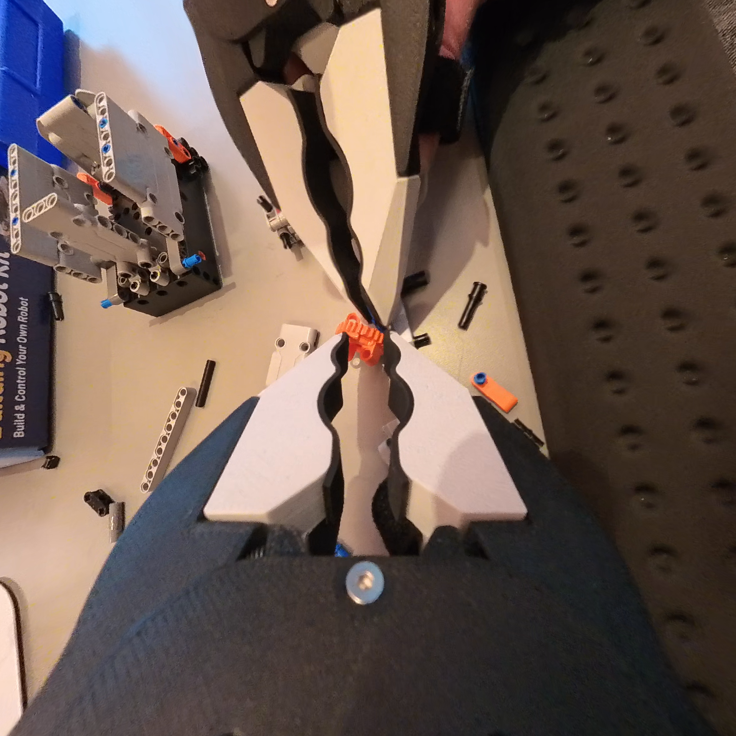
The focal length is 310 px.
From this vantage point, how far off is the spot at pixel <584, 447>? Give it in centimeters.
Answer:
13 centimeters
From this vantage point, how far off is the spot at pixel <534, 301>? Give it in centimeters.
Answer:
14 centimeters
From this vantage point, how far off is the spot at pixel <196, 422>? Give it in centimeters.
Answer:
20 centimeters
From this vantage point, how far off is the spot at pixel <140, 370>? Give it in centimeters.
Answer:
22 centimeters
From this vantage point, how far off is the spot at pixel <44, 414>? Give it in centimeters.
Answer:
23 centimeters
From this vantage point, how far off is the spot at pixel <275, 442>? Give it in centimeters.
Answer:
8 centimeters
